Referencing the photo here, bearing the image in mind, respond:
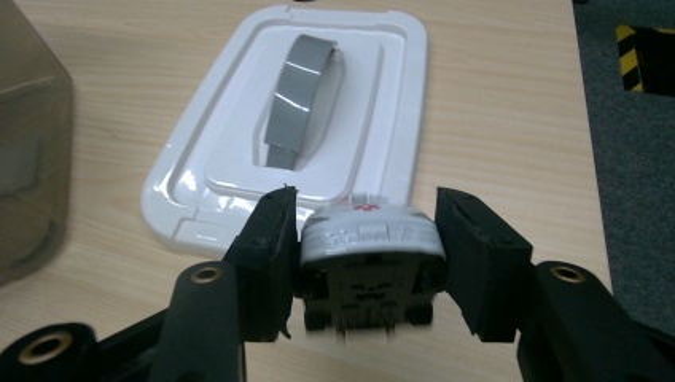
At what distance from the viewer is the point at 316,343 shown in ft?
0.579

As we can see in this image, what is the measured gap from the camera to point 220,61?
0.945 feet

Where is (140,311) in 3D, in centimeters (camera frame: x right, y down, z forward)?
(-10.9, 6.7, 19.2)

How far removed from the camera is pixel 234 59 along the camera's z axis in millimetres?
288

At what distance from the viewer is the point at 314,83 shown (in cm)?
22.1

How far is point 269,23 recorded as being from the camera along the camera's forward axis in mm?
316

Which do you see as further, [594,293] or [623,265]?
[623,265]

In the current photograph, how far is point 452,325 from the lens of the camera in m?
0.176

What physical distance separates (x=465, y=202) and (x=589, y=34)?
152.0cm

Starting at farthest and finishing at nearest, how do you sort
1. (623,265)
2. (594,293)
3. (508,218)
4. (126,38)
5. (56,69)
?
1. (623,265)
2. (126,38)
3. (56,69)
4. (508,218)
5. (594,293)

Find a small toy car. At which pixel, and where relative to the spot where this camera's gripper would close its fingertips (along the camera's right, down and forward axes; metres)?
(370,266), offset (-0.001, 0.012, -0.027)

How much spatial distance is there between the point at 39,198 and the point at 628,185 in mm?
1143

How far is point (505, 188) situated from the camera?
215 mm

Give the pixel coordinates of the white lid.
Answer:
(295, 120)

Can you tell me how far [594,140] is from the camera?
95.8 centimetres

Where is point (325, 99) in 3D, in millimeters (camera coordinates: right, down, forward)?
(-8, -66, 251)

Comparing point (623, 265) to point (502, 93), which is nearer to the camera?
point (502, 93)

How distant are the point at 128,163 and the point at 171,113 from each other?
5.2cm

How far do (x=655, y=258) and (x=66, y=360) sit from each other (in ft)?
3.455
